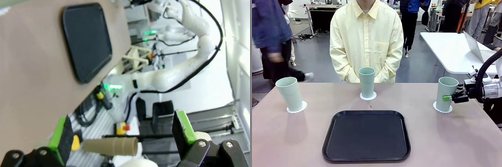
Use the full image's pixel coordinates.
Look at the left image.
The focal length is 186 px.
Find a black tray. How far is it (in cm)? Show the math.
Position in the image: (87, 40)
Edges: (79, 4), (95, 75)
Size in the image = sqrt((95 - 79)**2 + (75 - 4)**2) = 73 px
True size ~ 27.4 cm
Depth = focal length * true size / size in the image = 186 * 27.4 / 73 = 69.8 cm
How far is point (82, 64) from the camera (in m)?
0.650
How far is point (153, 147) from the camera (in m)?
3.529
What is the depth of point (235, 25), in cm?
332.9
